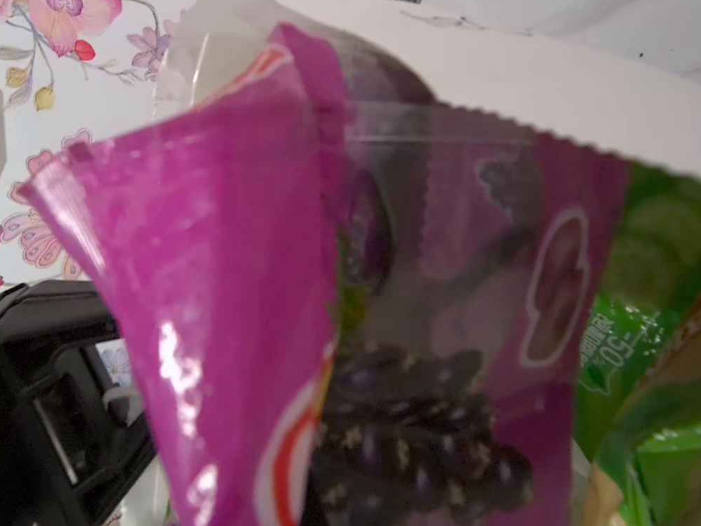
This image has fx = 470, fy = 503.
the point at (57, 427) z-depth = 0.135 meters.
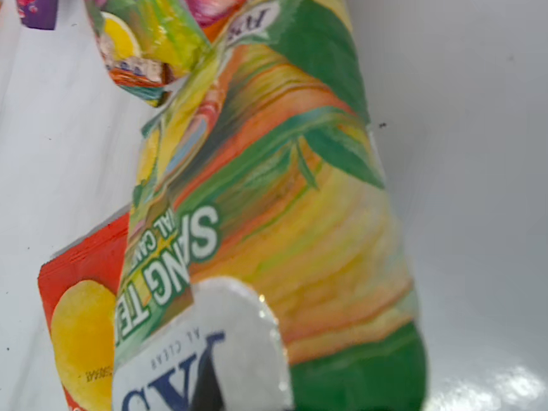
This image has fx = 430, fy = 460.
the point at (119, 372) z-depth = 0.116 meters.
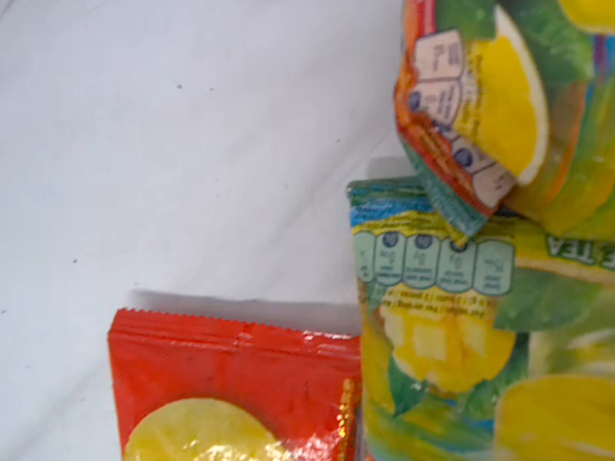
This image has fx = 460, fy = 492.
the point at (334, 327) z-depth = 0.141 meters.
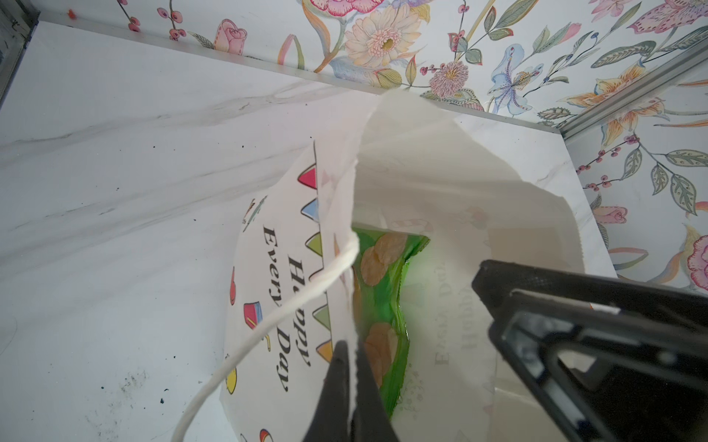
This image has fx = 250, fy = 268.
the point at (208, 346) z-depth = 0.292 meters.
